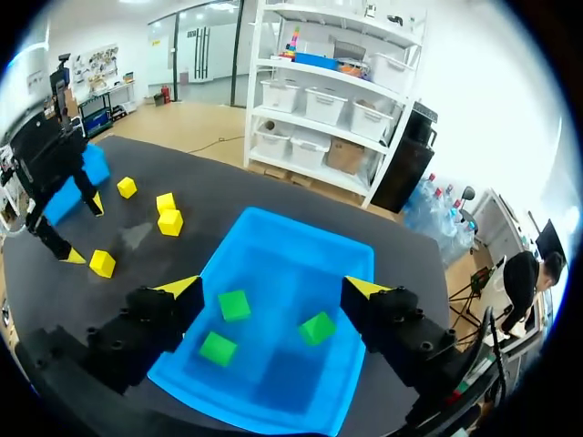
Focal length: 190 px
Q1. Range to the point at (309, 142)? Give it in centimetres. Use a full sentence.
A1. Seen from the camera, the point at (309, 142) lies at a depth of 135.8 cm.

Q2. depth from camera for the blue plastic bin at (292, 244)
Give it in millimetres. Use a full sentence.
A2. The distance between the lens and the blue plastic bin at (292, 244) is 251 mm.

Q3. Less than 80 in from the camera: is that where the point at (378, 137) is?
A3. Yes.

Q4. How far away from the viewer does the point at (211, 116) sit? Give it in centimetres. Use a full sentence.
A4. The point at (211, 116) sits 247.0 cm from the camera.

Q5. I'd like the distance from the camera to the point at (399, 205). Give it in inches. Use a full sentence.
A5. Measured from the camera, the point at (399, 205) is 56.7 in away.

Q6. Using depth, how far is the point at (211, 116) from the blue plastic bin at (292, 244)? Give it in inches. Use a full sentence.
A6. A straight line from the point at (211, 116) to the blue plastic bin at (292, 244) would be 111.8 in long.

